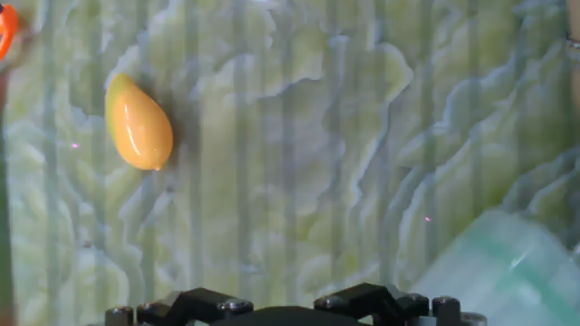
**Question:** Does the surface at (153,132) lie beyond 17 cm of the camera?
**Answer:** Yep

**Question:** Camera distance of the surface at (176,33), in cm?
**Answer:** About 42 cm.

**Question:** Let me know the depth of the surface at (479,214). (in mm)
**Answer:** 428 mm or so.

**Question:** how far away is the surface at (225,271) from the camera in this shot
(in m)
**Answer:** 0.43 m or so.

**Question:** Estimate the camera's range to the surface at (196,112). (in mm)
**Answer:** I'd estimate 423 mm.

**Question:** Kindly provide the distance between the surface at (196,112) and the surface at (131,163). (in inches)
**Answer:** It comes to 3 in.

